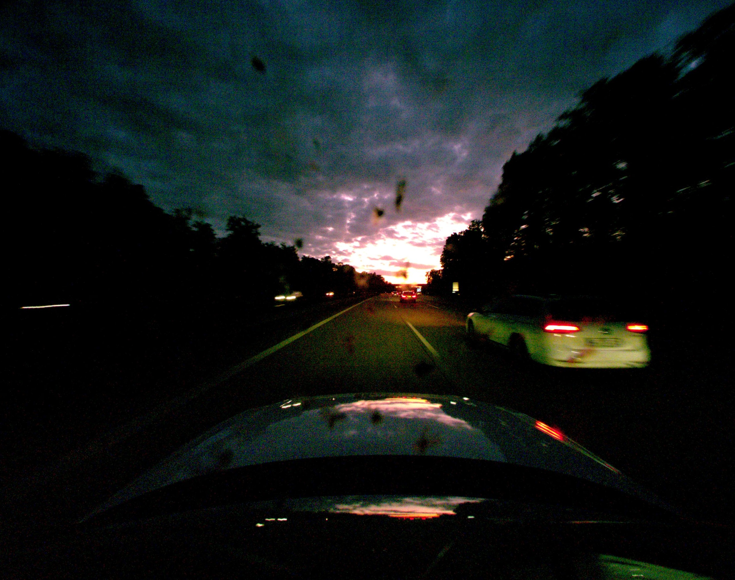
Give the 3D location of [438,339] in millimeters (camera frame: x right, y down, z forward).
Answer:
(1995, 1524, 8290)

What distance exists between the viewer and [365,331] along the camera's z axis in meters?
10.0

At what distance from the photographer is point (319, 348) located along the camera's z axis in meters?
7.24

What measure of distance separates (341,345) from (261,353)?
6.66ft

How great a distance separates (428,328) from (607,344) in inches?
289

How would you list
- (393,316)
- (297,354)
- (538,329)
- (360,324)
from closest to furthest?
(538,329), (297,354), (360,324), (393,316)

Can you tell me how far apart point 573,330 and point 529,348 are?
1.18m

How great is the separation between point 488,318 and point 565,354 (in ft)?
9.63

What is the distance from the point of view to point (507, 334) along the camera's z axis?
5.76 meters

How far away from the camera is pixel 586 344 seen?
12.0ft

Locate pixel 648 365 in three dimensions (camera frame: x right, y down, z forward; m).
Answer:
(3.23, 0.89, 3.22)

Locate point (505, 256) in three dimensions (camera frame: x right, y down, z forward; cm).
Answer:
(3119, -746, 6461)

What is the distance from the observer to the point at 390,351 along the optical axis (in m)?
6.79

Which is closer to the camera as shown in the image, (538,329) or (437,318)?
(538,329)

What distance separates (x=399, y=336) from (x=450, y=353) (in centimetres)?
267

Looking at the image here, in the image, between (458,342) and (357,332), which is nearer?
(458,342)

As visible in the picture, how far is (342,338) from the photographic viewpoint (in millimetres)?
8686

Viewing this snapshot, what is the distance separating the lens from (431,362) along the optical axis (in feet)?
18.6

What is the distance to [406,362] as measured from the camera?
573 cm

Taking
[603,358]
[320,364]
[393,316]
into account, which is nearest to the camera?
[603,358]

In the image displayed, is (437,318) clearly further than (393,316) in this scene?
No

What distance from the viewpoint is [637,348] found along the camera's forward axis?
3.23 m

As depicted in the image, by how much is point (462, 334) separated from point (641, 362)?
19.7 feet
